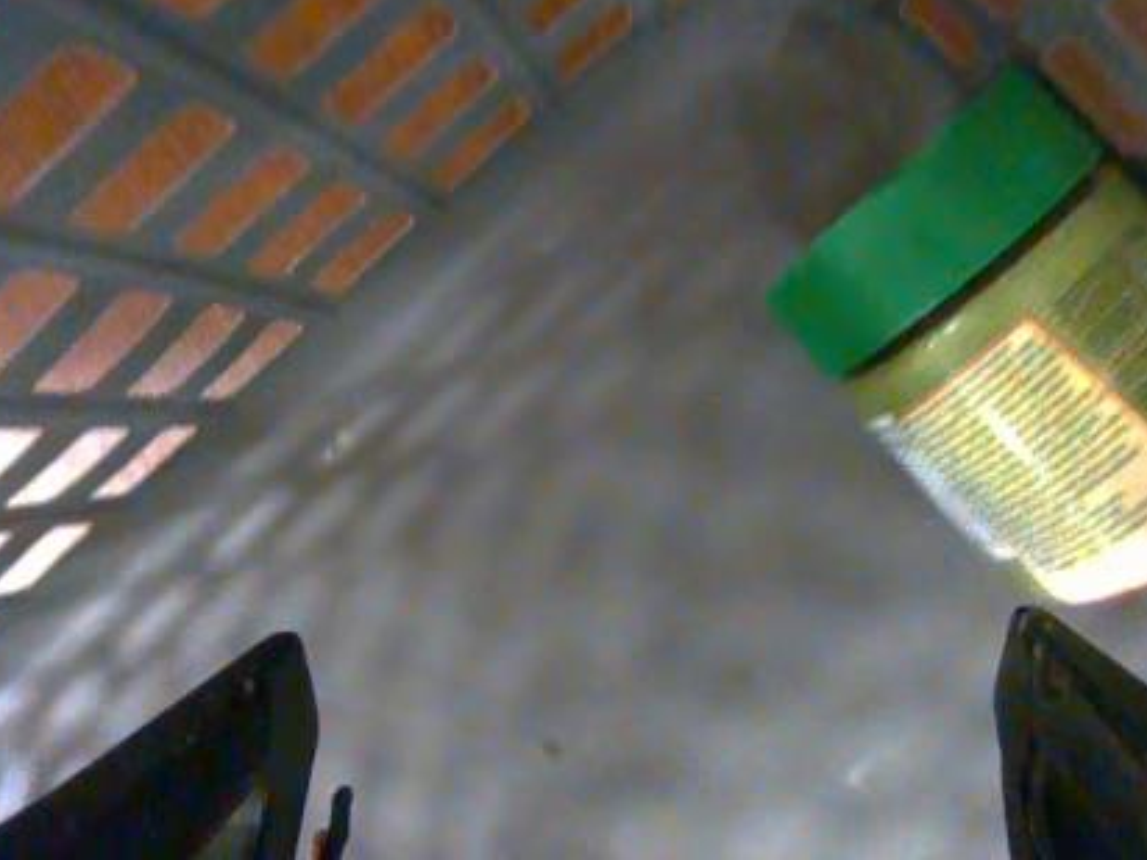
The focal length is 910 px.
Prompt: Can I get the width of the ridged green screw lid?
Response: around 2.1 cm

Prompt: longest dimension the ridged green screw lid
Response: around 6.0 cm

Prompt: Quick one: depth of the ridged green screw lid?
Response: around 14.9 cm

